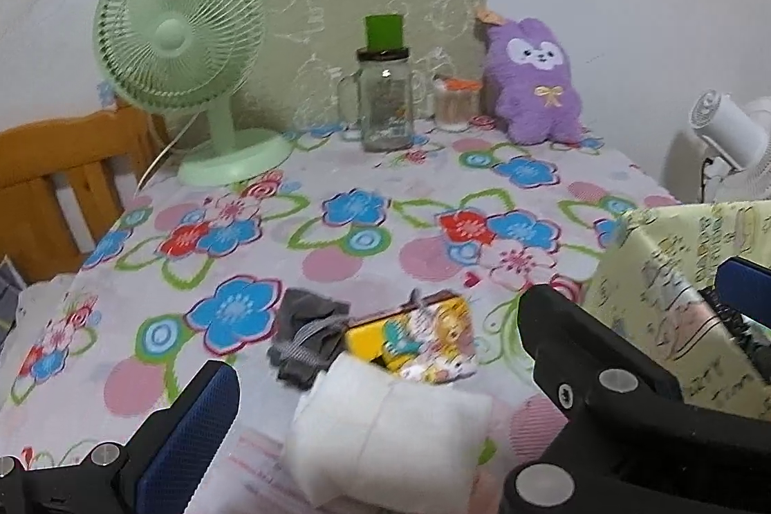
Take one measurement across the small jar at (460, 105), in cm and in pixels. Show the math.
Physical size: about 6.8 cm
Edge pixels: (434, 102), (478, 107)
Apparent size = sqrt((478 - 434)^2 + (107 - 102)^2) = 44 px
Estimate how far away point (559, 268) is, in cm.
35.1
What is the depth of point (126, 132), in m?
0.578
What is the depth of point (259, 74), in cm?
61.9
